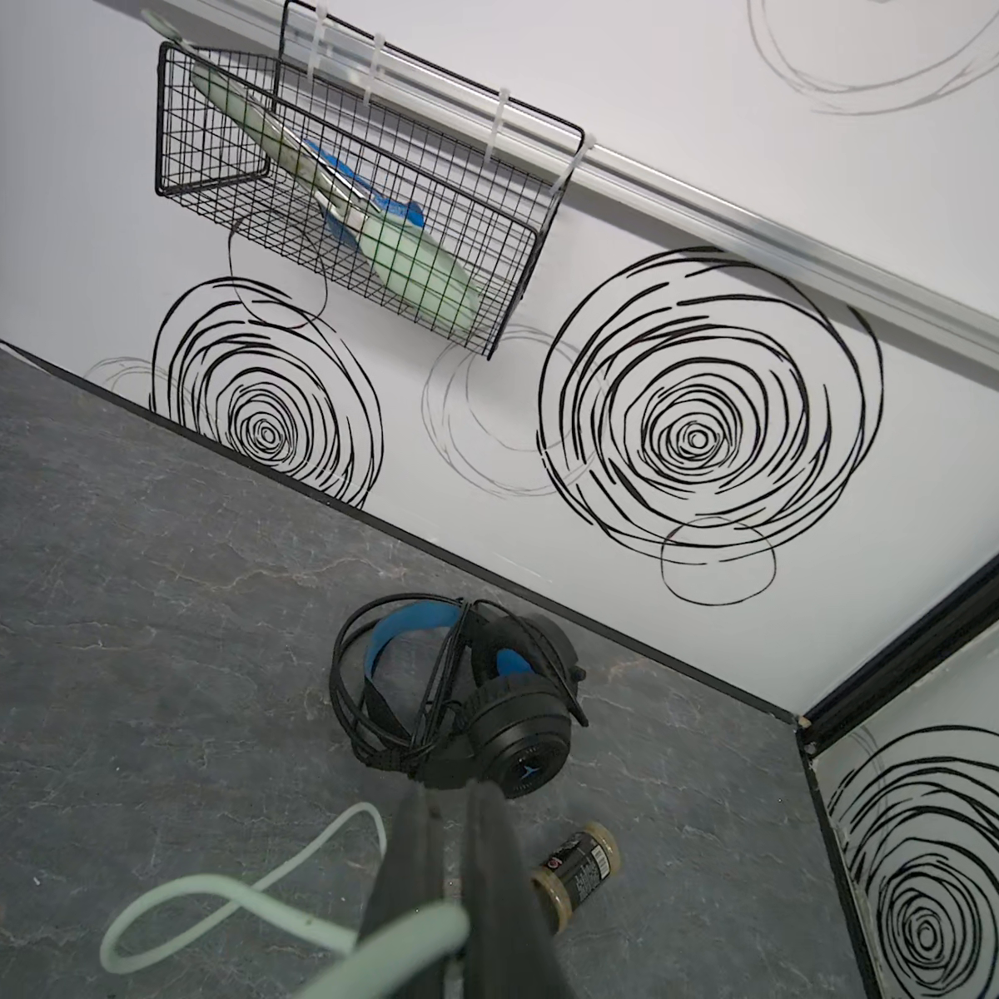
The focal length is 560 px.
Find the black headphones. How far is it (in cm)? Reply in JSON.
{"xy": [495, 737], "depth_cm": 42.9}
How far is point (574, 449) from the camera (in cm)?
61.4
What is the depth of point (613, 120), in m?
0.45
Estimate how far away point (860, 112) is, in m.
0.41
